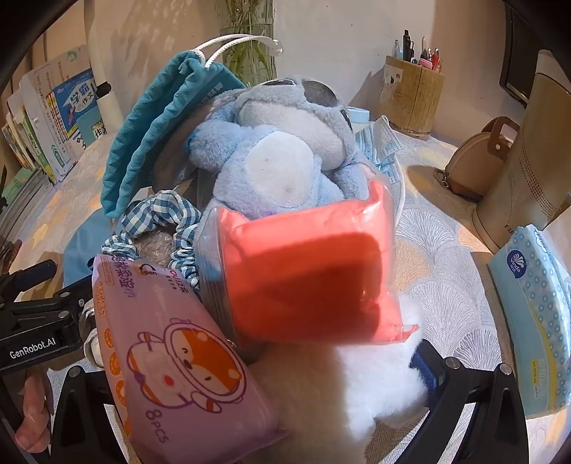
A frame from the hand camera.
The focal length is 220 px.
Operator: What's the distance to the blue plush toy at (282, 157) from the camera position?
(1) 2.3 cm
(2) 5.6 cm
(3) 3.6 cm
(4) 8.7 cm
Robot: 4
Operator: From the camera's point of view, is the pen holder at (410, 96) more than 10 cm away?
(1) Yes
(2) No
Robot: 1
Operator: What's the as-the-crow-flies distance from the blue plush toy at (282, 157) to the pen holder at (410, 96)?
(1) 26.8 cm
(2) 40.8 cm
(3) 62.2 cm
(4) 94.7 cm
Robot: 1
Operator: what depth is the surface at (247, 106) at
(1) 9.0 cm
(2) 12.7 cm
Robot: 1
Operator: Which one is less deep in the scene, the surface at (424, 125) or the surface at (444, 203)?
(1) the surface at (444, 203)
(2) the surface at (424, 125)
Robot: 1
